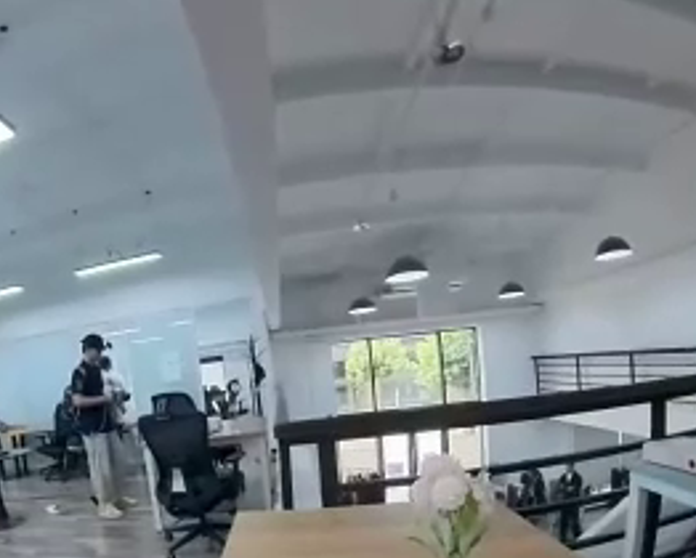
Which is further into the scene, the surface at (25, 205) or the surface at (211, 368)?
The surface at (211, 368).
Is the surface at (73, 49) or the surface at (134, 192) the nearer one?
The surface at (73, 49).
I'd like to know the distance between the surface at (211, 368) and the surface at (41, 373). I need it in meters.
2.57 metres.
